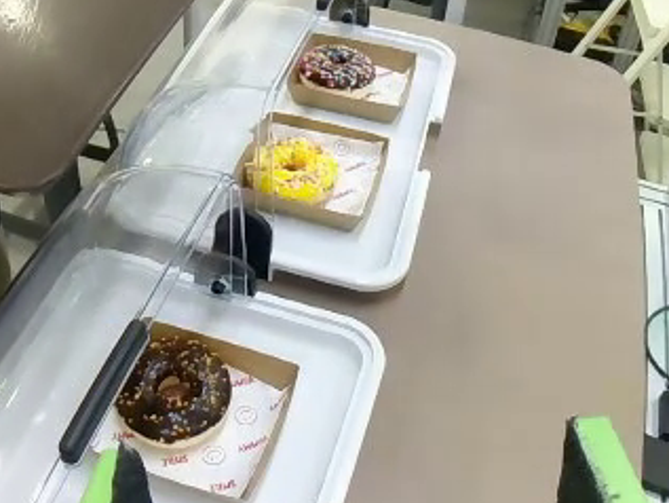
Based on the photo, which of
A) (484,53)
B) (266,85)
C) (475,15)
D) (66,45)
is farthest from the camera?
(475,15)

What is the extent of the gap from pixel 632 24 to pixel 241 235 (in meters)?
2.227

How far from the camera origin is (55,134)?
0.480 metres

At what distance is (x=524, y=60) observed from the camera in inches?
40.90

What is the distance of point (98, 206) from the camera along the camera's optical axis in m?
0.713

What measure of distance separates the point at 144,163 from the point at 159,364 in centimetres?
16.0

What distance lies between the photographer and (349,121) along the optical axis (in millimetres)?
881

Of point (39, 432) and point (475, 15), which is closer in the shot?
point (39, 432)

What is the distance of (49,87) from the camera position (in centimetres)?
51.3

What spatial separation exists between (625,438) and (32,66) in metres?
0.582

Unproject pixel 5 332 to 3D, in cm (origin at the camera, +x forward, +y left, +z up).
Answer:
(61.0, 28.0, -7.1)

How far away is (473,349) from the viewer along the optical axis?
68.8 centimetres

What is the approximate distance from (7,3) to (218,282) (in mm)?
302

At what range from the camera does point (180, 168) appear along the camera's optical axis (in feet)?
1.800

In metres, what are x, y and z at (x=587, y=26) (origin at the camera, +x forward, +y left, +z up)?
(2.560, -0.914, 0.793)

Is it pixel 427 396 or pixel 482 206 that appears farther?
pixel 482 206

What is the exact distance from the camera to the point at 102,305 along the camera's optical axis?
649mm

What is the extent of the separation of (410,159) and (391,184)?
0.160 ft

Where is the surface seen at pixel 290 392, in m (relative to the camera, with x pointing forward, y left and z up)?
(0.613, 0.035, -0.114)

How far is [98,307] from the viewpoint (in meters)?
0.649

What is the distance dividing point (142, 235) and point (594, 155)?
552mm

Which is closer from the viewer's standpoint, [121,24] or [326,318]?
[121,24]

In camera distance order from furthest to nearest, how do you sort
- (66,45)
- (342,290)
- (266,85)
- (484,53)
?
(484,53) > (342,290) > (266,85) > (66,45)
